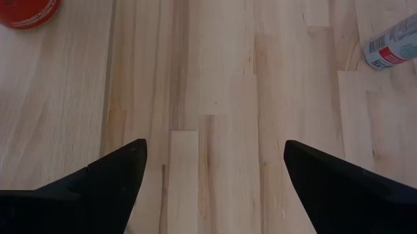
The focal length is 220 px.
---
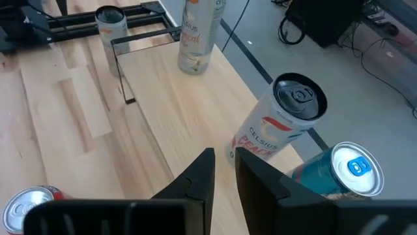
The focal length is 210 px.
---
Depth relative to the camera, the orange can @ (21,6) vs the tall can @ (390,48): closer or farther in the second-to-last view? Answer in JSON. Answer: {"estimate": "closer"}
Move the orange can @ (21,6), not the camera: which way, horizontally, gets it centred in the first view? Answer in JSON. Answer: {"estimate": "right"}
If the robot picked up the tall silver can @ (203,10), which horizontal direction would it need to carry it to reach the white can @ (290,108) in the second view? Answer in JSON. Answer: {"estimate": "right"}
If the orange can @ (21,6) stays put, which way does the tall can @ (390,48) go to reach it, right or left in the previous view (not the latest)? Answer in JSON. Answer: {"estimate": "left"}
